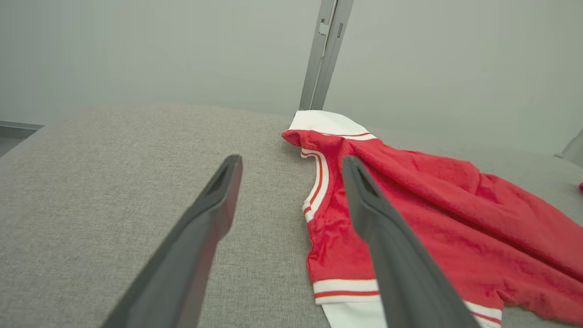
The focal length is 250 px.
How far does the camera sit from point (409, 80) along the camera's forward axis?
28.63 inches

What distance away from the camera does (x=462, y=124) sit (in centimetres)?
82.9

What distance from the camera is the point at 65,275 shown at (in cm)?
18.6

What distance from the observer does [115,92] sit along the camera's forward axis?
0.70 m

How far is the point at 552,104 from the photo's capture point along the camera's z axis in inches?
31.31

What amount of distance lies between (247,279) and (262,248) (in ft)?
0.10

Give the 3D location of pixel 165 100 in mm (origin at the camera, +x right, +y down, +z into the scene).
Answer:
(-379, -193, 725)

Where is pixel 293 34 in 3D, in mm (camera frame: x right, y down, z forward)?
(5, -342, 636)

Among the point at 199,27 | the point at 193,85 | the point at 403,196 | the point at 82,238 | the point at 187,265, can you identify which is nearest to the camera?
the point at 187,265

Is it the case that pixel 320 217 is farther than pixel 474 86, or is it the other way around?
pixel 474 86

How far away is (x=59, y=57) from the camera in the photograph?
0.63 meters

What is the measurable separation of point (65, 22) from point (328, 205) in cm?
80.6

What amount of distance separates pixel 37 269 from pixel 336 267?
0.795ft

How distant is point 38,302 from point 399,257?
0.25 m

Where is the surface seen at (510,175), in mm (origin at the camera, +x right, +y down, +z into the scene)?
(369, 20, 421)

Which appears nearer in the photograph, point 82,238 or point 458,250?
point 82,238

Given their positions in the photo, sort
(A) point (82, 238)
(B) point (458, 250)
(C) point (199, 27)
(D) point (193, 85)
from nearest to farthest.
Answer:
(A) point (82, 238) < (B) point (458, 250) < (C) point (199, 27) < (D) point (193, 85)

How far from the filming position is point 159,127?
1.163 feet

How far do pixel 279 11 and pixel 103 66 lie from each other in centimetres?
51.4

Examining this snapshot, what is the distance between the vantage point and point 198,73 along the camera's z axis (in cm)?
68.4

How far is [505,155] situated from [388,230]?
58.4 cm

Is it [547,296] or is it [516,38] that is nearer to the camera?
[547,296]

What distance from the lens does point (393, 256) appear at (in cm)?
6.8
